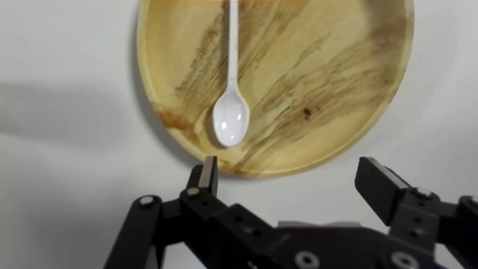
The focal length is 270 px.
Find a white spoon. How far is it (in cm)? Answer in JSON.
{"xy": [231, 116], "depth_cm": 29.1}
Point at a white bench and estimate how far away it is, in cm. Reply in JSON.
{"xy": [287, 198], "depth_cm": 37.3}
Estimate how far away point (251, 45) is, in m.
0.279
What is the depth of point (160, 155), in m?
0.340
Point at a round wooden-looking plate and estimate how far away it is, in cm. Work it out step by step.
Location: (328, 71)
Opposite edges: (144, 89), (397, 89)
Size in pixels = 397 - 144 = 253 px
True size ≈ 24.9 cm
Depth = focal length × true size / size in pixels = 270 × 24.9 / 253 = 26.6 cm
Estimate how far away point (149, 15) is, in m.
0.262
